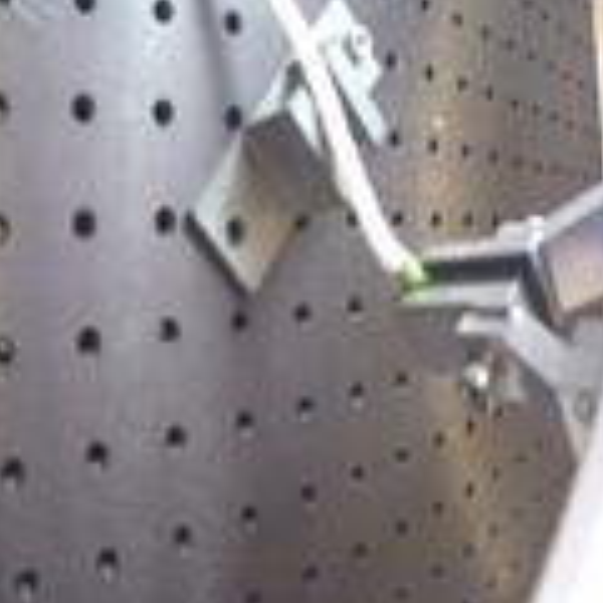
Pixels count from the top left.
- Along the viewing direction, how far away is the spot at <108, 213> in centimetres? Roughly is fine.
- 14 centimetres
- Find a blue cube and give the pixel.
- not in view
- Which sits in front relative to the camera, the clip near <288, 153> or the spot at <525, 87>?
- the clip near <288, 153>
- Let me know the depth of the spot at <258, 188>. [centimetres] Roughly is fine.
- 17 centimetres
